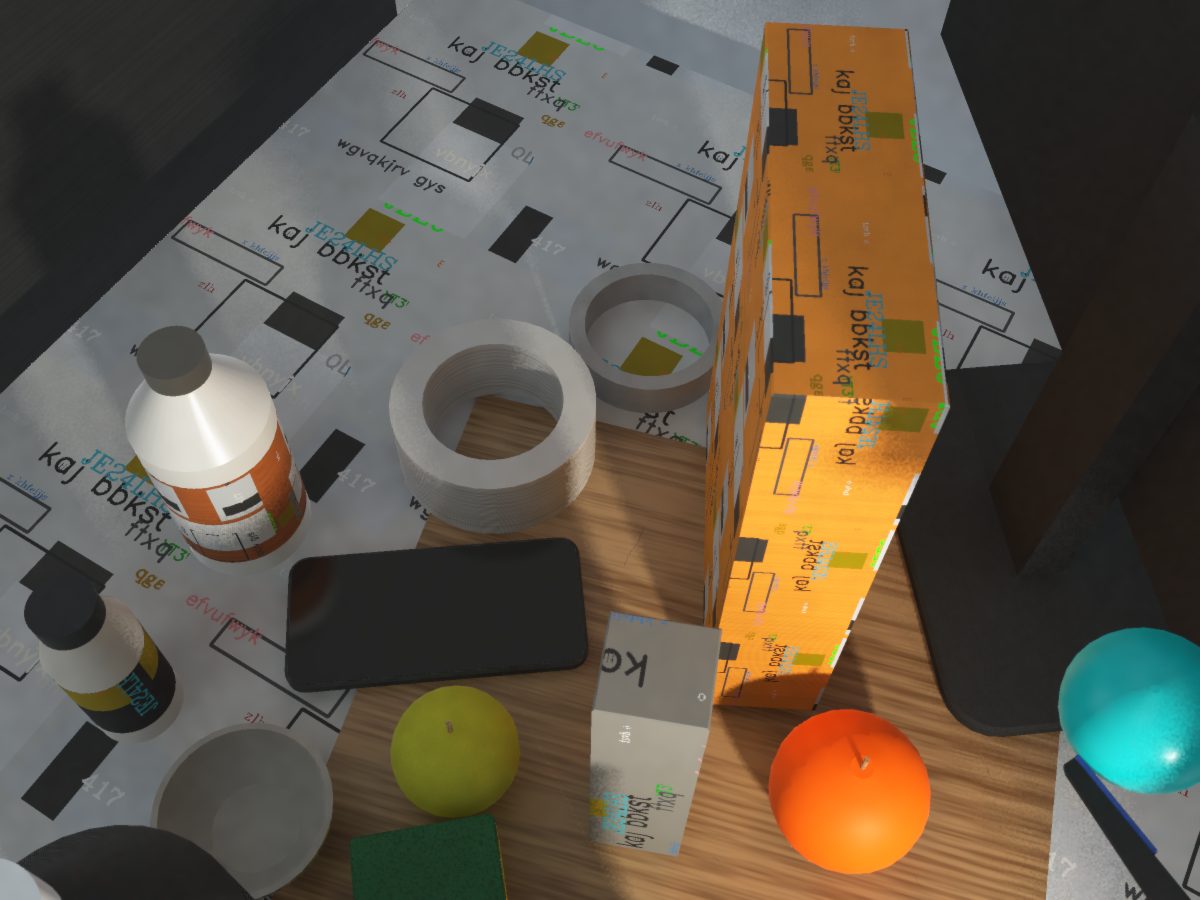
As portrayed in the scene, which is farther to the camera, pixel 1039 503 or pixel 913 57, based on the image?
pixel 913 57

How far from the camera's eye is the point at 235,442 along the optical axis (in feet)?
1.885

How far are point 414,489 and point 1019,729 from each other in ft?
1.104

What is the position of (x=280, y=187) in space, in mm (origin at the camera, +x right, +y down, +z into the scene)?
(-211, -173, 814)

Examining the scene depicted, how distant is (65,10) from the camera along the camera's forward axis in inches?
28.38

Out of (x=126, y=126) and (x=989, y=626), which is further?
(x=126, y=126)

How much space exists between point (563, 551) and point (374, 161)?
0.328 meters

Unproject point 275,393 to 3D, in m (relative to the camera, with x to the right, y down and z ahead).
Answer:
(-0.191, -0.033, 0.725)

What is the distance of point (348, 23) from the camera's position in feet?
3.174

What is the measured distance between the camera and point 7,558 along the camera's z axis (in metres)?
0.665

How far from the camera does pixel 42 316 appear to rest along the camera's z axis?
816 millimetres

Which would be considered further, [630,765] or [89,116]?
[89,116]

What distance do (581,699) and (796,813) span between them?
12.9cm

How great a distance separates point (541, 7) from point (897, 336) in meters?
0.719

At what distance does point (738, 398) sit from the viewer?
0.513 meters

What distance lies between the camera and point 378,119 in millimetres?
849

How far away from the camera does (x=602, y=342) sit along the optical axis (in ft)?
2.455
